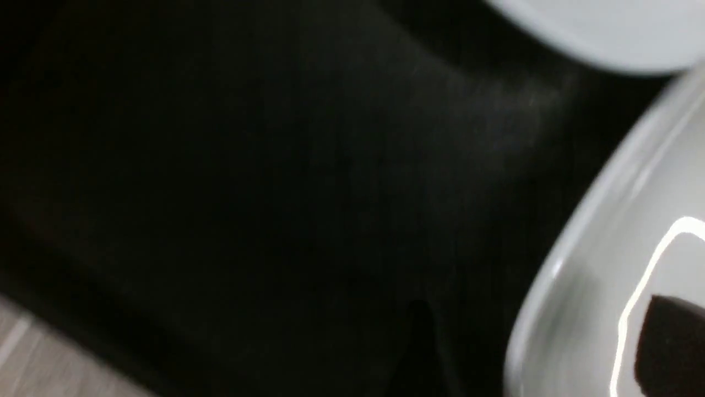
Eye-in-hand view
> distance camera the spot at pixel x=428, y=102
~13.9 centimeters.
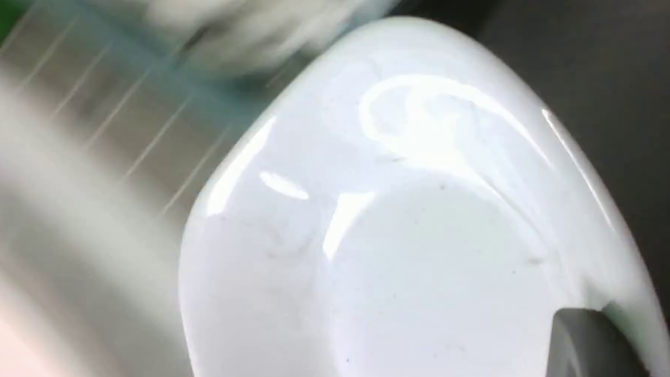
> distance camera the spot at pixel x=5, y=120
~33.5 centimeters.
